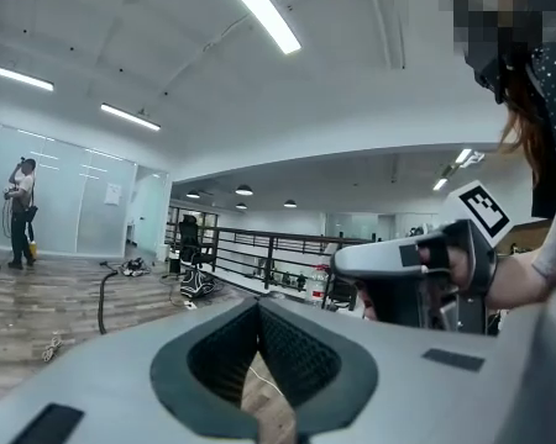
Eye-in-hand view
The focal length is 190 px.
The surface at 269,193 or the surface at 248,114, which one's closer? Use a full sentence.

Of the surface at 248,114 and the surface at 269,193, the one in front from the camera's view is the surface at 248,114.

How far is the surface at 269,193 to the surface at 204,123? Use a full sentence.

The vector from the surface at 269,193 to the surface at 204,123 has a length of 11.5 feet.

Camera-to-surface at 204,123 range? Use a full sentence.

Judging by eye, the surface at 204,123 is 13.8 feet from the camera.

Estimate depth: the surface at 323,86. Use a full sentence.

From where the picture was taken, the surface at 323,86 is about 8.6 feet away.

